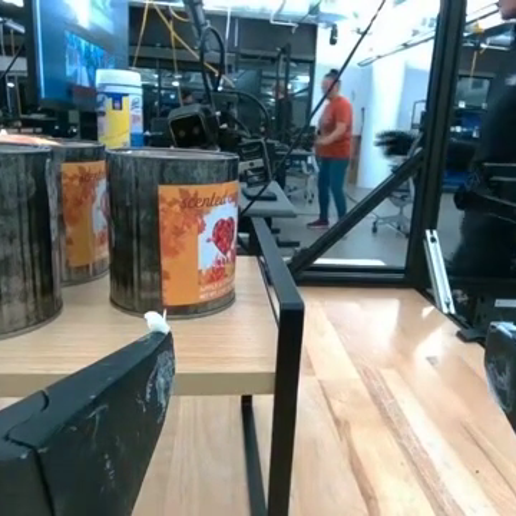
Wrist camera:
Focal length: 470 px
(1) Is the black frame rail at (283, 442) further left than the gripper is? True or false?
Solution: true
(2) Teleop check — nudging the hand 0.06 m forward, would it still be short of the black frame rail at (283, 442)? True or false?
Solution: true
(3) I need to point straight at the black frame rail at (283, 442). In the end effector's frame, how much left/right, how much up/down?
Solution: left by 0.011 m, then down by 0.098 m
